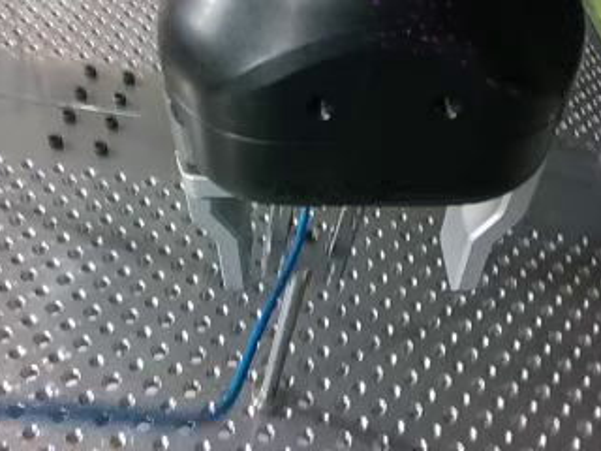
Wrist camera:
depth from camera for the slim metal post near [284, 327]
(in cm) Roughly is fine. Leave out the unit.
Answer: 25
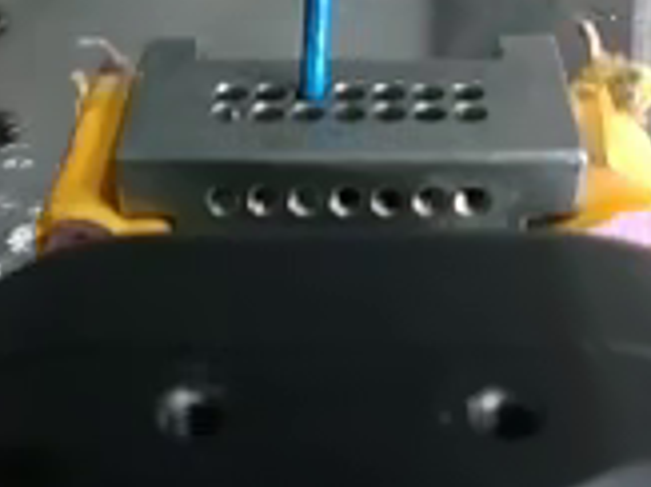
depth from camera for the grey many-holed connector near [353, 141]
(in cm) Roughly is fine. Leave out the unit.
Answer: 12
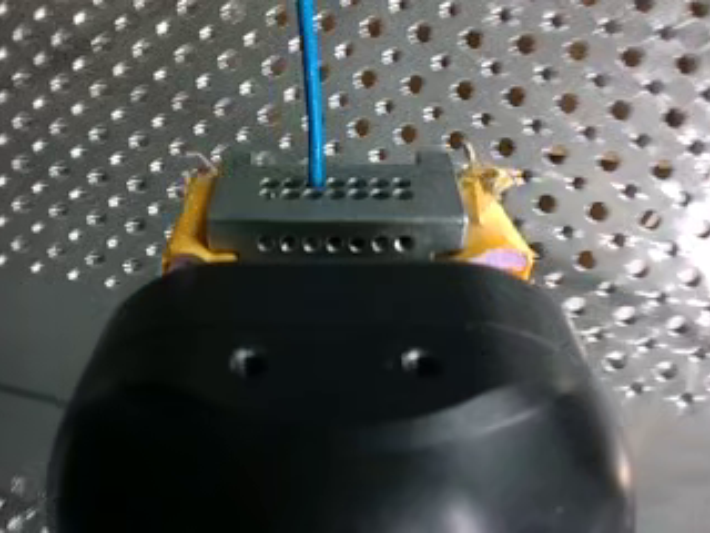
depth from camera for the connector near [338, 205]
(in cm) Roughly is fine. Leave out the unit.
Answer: 12
